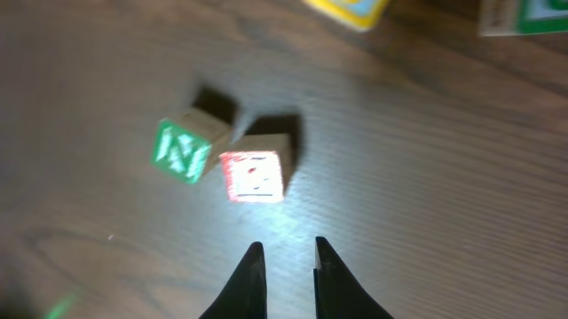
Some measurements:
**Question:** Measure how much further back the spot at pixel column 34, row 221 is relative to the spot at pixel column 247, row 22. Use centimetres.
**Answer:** 10 cm

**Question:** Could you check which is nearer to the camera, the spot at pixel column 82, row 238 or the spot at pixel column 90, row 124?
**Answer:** the spot at pixel column 90, row 124

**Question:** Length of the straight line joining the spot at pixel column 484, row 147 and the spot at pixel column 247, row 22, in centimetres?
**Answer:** 14 cm

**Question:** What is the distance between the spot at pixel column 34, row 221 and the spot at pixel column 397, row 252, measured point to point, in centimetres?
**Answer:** 30 cm

